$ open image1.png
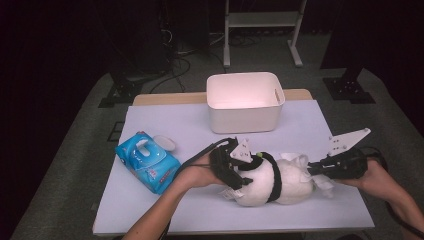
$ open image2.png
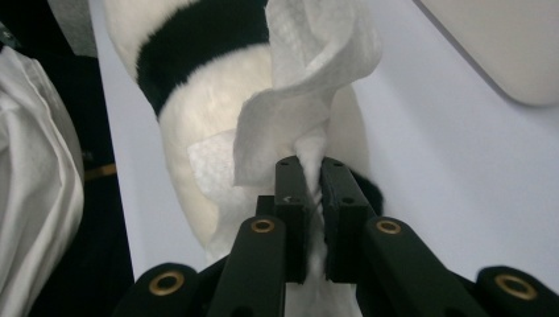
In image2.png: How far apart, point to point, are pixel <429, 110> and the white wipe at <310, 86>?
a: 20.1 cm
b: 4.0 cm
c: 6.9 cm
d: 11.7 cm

a

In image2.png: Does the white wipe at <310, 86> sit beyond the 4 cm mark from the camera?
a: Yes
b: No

a

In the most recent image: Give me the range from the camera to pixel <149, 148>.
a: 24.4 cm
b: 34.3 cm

a

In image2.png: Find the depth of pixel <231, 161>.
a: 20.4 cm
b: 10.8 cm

b

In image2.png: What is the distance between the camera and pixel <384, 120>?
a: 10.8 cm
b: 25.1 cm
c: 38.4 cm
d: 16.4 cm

b

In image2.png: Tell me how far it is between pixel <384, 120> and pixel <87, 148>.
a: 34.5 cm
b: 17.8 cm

a

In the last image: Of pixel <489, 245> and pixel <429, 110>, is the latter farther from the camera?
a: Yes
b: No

a

